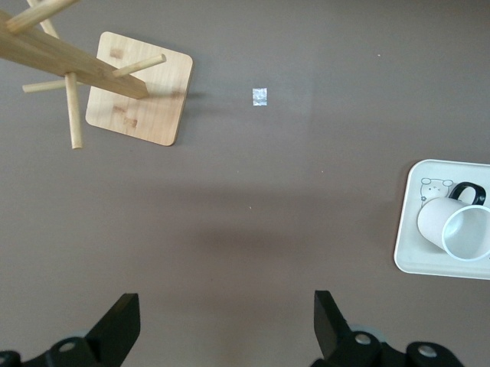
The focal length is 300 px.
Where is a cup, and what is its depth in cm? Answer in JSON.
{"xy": [458, 236], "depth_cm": 55.6}
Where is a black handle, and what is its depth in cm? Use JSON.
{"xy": [456, 189], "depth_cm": 52.8}
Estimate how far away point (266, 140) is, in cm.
53.2
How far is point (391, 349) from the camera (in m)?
0.105
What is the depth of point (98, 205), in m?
0.556
